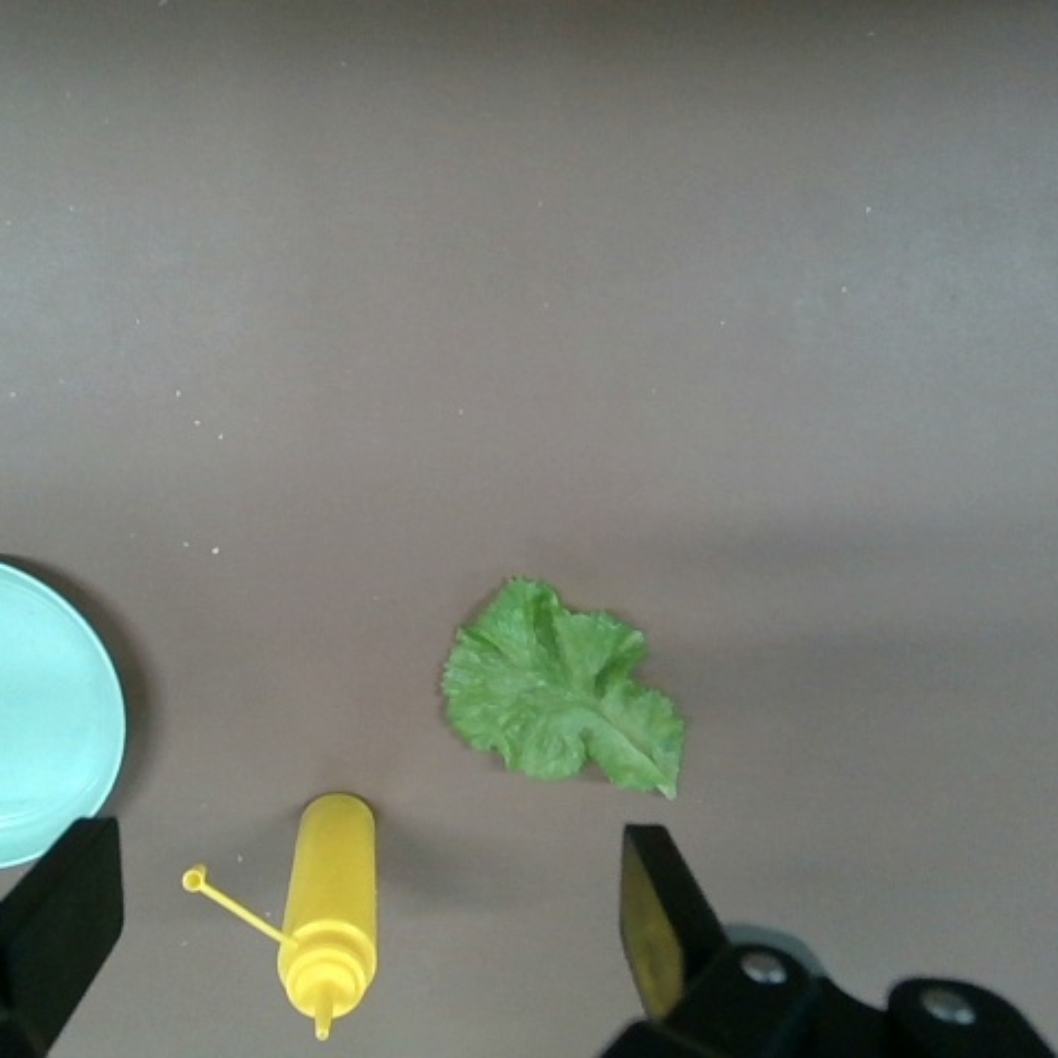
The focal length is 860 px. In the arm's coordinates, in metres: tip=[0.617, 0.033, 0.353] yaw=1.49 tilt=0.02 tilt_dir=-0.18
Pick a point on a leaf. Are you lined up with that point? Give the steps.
Leaf: pixel (541, 688)
Spot straight below the gripper: (412, 553)
Offset right in the picture ≈ 0.077 m
Offset up in the picture ≈ -0.083 m
Picture right, in the arm's axes = (cos(yaw), sin(yaw)) = (cos(1.49), sin(1.49)) = (0.081, 0.997)
Picture up, in the arm's axes = (-sin(yaw), cos(yaw)) = (-0.997, 0.081)
Move = offset right × picture right + offset up × picture up = 0.077 × (0.081, 0.997) + (-0.083) × (-0.997, 0.081) = (0.089, 0.070) m
Target = tip + move = (0.617, 0.033) + (0.089, 0.070) = (0.706, 0.103) m
Length of the move = √(0.089² + 0.070²) = 0.113 m
Lined up (within 0.02 m)? 0.113 ≥ 0.02, so no
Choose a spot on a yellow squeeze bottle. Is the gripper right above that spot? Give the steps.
Yellow squeeze bottle: pixel (325, 937)
Spot straight below the gripper: (412, 553)
Offset right in the picture ≈ -0.043 m
Offset up in the picture ≈ -0.164 m
Picture right, in the arm's axes = (cos(yaw), sin(yaw)) = (cos(1.49), sin(1.49)) = (0.081, 0.997)
Picture up, in the arm's axes = (-sin(yaw), cos(yaw)) = (-0.997, 0.081)
Move = offset right × picture right + offset up × picture up = -0.043 × (0.081, 0.997) + (-0.164) × (-0.997, 0.081) = (0.160, -0.056) m
Target = tip + move = (0.617, 0.033) + (0.160, -0.056) = (0.777, -0.023) m
Length of the move = √(0.160² + (-0.056)²) = 0.170 m
Lined up (within 0.02 m)? 0.170 ≥ 0.02, so no
